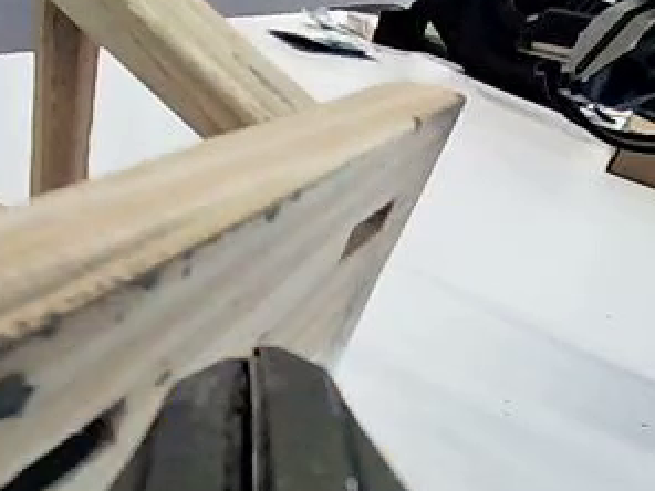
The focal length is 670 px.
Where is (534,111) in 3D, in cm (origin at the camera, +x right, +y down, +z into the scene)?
(24.2, -15.5, 89.2)

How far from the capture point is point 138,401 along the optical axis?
0.09 m

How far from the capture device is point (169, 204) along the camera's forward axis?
8.7 cm

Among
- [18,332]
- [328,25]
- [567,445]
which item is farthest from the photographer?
[328,25]

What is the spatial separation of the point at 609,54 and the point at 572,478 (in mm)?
181

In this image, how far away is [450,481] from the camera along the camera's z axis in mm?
268

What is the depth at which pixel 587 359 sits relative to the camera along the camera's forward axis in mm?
386

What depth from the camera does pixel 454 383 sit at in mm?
328

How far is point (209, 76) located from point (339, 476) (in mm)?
105

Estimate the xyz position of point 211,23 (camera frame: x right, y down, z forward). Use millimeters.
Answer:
(-27, -50, 159)

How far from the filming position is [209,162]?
10.6cm

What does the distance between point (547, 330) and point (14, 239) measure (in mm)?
370

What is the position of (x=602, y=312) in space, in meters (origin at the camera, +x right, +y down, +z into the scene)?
(0.166, 0.044, 0.442)

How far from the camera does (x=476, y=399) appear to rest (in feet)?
1.06

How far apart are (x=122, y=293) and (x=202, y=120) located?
0.09 meters

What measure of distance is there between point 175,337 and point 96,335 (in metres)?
0.02

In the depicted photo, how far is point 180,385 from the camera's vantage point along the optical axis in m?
0.08

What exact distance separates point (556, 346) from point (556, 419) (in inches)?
2.72

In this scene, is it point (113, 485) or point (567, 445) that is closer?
point (113, 485)

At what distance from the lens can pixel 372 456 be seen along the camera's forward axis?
0.07 m

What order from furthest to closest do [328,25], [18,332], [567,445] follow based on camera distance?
1. [328,25]
2. [567,445]
3. [18,332]
